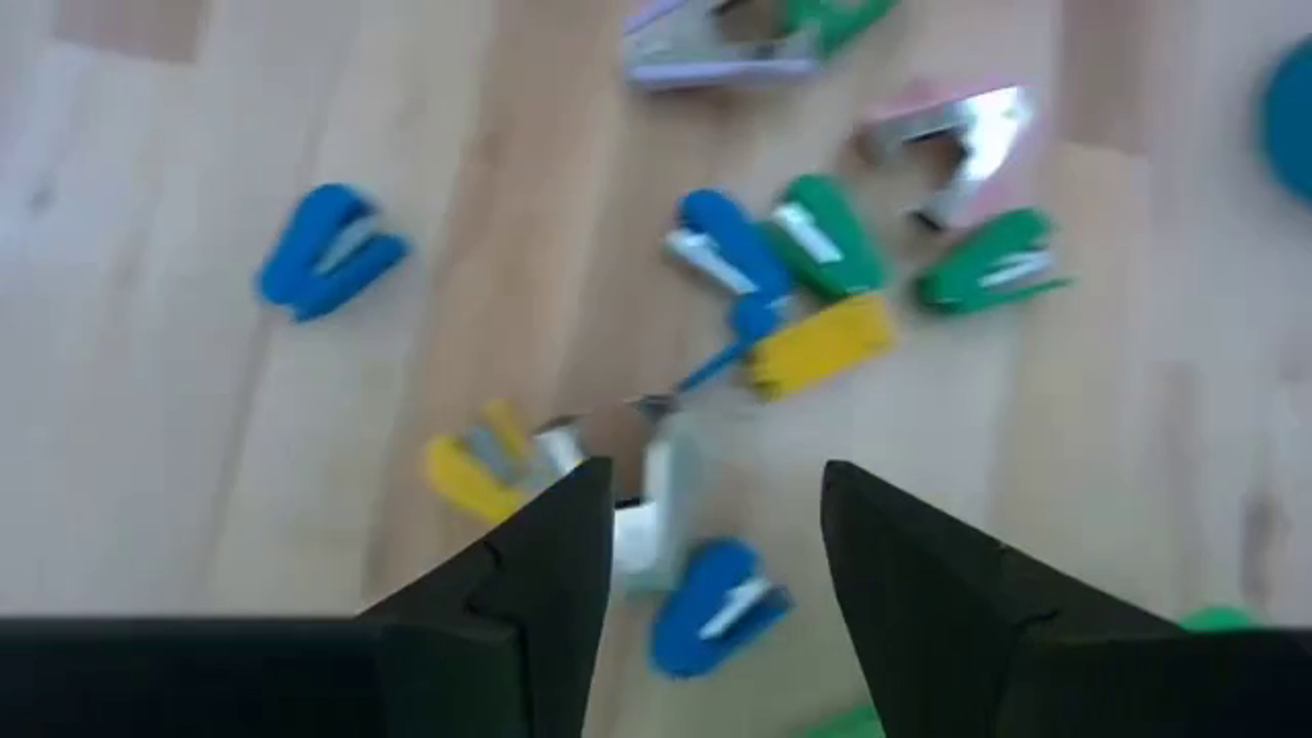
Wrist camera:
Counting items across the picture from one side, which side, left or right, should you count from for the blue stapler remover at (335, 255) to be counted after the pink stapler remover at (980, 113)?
Right
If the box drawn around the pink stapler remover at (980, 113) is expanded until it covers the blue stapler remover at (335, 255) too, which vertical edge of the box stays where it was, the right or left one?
Right
